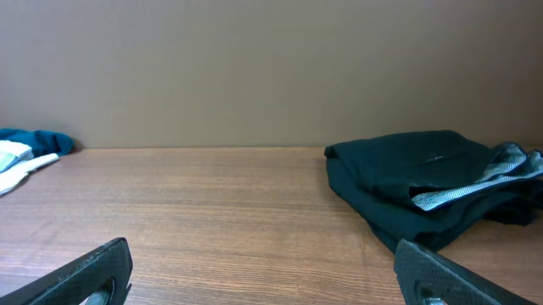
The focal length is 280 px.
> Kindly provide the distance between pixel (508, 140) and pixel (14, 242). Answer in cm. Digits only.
89.1
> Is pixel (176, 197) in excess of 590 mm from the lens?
No.
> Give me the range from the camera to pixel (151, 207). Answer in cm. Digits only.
45.2
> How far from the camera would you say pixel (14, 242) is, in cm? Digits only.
39.2
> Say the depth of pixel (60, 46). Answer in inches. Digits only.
22.6
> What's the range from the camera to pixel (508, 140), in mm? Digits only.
563
